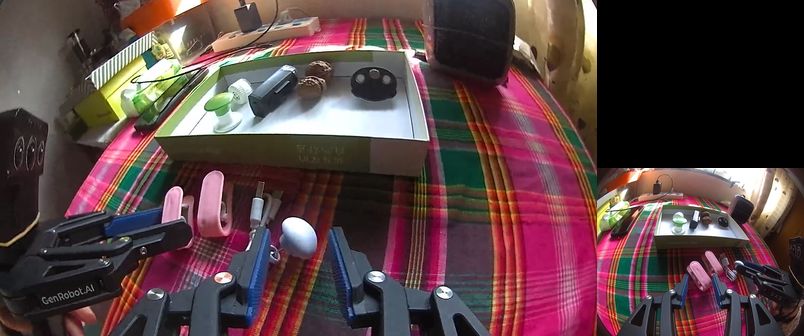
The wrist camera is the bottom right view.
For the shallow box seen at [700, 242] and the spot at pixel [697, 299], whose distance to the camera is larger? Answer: The shallow box seen at [700, 242] is farther.
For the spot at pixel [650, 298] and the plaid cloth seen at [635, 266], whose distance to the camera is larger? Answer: The plaid cloth seen at [635, 266] is farther.
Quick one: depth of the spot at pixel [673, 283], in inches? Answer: Estimated at 4.6 inches.
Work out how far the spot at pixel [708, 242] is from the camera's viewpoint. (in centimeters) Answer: 16.2 centimeters or so.
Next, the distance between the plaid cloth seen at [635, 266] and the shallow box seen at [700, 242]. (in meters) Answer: Approximately 0.135 meters.
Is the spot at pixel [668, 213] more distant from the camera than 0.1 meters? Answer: Yep
